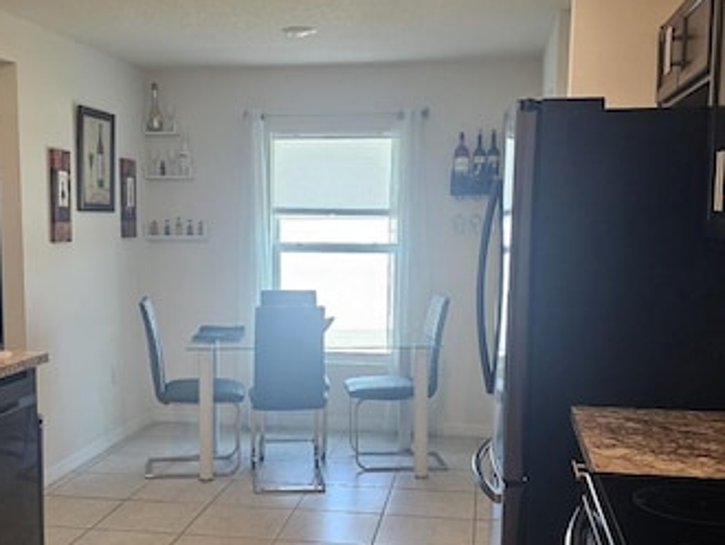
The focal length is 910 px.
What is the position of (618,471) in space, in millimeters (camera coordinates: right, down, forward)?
(534, 419, 1924)

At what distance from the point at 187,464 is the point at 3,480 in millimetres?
2062

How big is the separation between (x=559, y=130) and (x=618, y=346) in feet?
2.04

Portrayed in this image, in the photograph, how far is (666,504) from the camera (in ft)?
5.60

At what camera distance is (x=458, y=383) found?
5980 millimetres

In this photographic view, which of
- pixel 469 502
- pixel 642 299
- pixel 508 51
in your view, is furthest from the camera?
pixel 508 51

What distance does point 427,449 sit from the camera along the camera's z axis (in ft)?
17.0

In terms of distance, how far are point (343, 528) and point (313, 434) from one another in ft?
5.69

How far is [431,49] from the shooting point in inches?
215

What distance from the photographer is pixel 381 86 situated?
19.8 feet

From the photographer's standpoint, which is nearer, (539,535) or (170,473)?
(539,535)

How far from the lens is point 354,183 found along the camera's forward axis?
6.10 m

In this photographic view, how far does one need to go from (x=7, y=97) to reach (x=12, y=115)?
0.09m

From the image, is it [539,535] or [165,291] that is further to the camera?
[165,291]

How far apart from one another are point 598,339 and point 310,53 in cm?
350

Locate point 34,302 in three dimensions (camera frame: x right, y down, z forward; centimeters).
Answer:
(-168, 15, 452)

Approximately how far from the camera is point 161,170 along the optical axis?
619cm

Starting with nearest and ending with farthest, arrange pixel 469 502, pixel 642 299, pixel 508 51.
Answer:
pixel 642 299, pixel 469 502, pixel 508 51

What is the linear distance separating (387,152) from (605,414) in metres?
3.80

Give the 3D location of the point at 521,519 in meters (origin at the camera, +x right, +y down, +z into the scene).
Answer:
(0.46, 0.72, 2.62)

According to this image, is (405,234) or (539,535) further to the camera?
(405,234)

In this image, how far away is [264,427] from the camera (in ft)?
18.6

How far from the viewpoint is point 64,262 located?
16.0 ft
